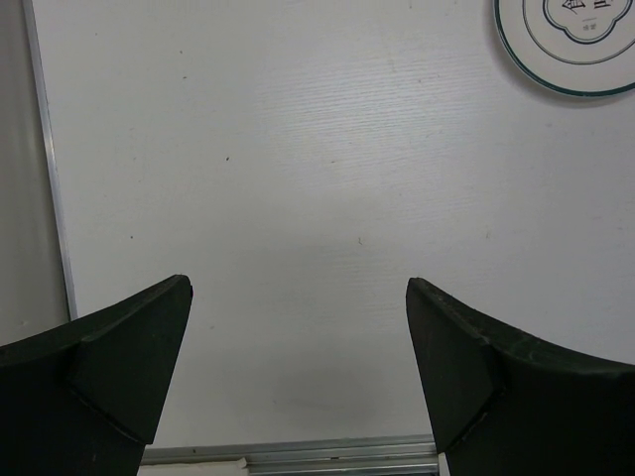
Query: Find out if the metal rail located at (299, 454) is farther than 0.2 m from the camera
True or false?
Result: True
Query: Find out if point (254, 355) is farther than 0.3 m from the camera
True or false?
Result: True
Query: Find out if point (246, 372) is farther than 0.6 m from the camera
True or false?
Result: False
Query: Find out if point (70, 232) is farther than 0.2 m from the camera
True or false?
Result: True
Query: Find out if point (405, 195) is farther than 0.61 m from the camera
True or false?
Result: False
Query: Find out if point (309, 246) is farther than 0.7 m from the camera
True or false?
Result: False
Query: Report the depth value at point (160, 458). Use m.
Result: 0.439 m
